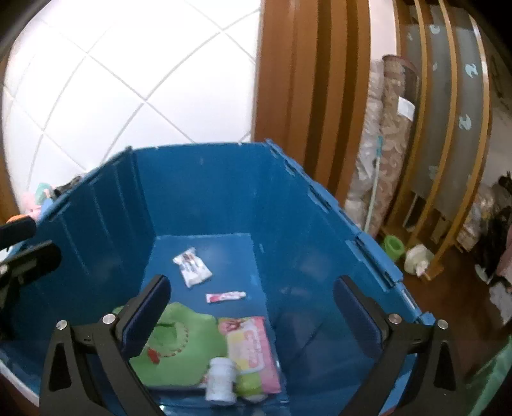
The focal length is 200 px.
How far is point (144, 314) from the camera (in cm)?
7.5
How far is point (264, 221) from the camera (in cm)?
48.0
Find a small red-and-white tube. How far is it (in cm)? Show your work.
Position in the image: (226, 297)
Edge pixels: (205, 298), (246, 294)
Size in the image = sqrt((246 - 205)^2 + (298 - 294)^2) = 41 px
Real size: about 9.5 cm
Distance from the camera = focal length * real size / size in the image = 200 * 9.5 / 41 = 46.3 cm
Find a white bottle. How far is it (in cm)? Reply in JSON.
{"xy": [221, 379], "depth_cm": 21.8}
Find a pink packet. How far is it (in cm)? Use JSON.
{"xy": [253, 346], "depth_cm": 28.1}
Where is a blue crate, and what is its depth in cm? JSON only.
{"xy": [224, 198], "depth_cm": 57.7}
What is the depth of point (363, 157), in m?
0.786
